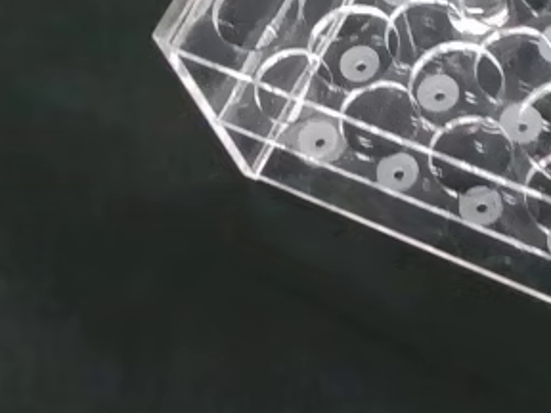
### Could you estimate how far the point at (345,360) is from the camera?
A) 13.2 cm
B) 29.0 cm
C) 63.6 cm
B) 29.0 cm

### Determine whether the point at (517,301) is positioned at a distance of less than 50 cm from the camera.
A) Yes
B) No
A) Yes

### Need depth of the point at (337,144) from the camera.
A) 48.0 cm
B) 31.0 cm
B) 31.0 cm

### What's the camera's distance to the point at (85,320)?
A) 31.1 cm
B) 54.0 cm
A) 31.1 cm

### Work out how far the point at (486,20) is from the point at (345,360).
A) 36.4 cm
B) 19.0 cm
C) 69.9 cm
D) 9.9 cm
D) 9.9 cm

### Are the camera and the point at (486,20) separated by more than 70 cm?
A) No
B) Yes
A) No

